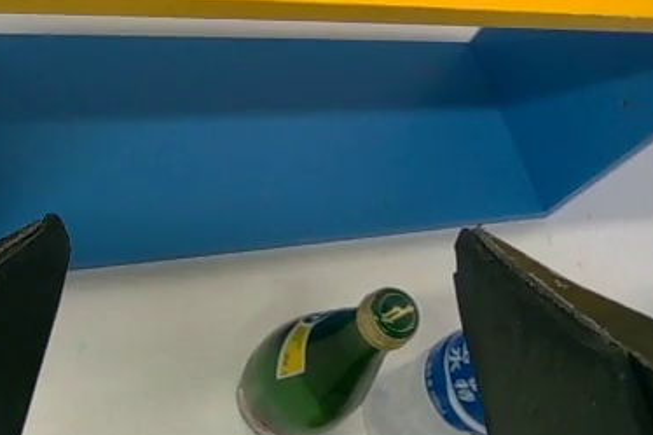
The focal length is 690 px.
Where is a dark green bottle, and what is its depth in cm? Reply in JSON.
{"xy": [309, 372], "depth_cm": 36.6}
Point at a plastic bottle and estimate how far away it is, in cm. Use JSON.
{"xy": [421, 411], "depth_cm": 41.6}
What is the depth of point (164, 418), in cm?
44.1
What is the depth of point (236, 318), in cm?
48.9
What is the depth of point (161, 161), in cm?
52.2
